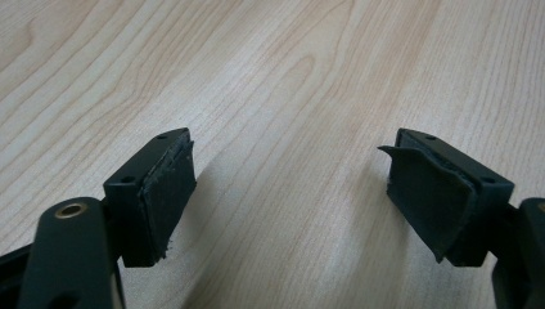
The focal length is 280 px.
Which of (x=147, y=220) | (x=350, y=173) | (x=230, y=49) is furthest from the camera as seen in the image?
(x=230, y=49)

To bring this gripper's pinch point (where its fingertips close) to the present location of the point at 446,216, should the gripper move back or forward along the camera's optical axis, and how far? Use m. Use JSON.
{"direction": "back", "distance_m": 0.041}

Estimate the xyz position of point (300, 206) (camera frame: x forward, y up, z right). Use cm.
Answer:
(10.5, -2.0, 1.1)

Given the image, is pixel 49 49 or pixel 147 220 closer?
pixel 147 220

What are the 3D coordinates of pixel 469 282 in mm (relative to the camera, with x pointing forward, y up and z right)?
(94, -44, 68)

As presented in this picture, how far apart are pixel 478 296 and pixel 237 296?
8.1 centimetres

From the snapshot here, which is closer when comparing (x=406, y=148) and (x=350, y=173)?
(x=406, y=148)

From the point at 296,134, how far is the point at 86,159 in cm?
8.6

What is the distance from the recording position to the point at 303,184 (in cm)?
10.8

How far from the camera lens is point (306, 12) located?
0.143 metres

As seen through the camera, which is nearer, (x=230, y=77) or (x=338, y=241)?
(x=338, y=241)

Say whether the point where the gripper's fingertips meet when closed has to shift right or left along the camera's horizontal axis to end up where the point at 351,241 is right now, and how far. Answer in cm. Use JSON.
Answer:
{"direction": "right", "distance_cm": 1.8}

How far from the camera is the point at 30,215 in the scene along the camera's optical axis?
0.103 meters

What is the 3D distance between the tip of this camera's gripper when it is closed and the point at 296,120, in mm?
22

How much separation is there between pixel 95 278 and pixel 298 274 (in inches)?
2.60

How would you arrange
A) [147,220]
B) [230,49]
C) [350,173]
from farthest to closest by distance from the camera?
[230,49]
[350,173]
[147,220]

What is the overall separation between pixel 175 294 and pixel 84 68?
0.110 m

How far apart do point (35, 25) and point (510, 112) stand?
9.07 inches

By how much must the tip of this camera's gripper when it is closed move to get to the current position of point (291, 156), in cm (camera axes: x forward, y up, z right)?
(0.0, 0.6, -0.3)

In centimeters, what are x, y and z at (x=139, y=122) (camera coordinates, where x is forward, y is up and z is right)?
(11.9, 1.3, -5.6)

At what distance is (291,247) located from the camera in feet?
0.326

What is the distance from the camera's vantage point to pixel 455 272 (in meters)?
0.096

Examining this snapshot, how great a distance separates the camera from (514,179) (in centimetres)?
10.8

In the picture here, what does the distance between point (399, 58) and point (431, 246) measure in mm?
90

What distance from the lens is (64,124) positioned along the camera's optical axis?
4.66 inches

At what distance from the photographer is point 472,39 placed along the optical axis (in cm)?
13.7

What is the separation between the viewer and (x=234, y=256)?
0.098m
